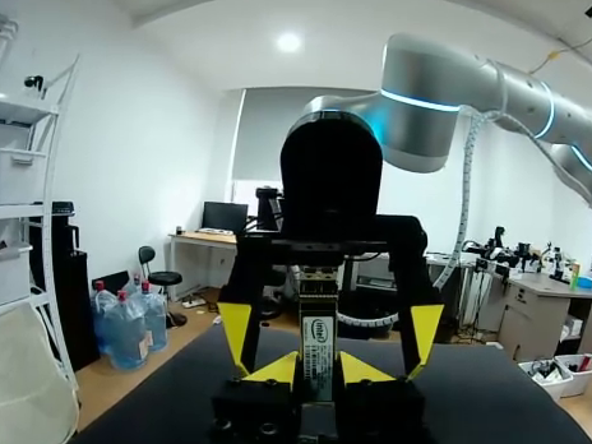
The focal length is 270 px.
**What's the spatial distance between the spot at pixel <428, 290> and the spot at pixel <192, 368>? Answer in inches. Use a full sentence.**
distance from the spot at pixel <428, 290> to the spot at pixel <192, 368> is roughly 15.4 inches

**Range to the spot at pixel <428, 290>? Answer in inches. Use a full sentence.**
The photo places the spot at pixel <428, 290> at a depth of 5.4 inches.

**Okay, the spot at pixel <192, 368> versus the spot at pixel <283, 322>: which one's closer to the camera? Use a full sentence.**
Of the spot at pixel <192, 368> and the spot at pixel <283, 322>, the lower depth value goes to the spot at pixel <192, 368>.

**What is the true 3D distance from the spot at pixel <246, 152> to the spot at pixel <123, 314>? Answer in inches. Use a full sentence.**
The Euclidean distance from the spot at pixel <246, 152> to the spot at pixel <123, 314> measures 94.4 inches.

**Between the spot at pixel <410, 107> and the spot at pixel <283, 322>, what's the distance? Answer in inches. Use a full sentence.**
As the crow flies, the spot at pixel <410, 107> to the spot at pixel <283, 322> is 95.0 inches.

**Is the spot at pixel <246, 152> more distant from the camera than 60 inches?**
yes

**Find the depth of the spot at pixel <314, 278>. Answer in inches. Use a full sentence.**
The spot at pixel <314, 278> is at a depth of 3.9 inches.

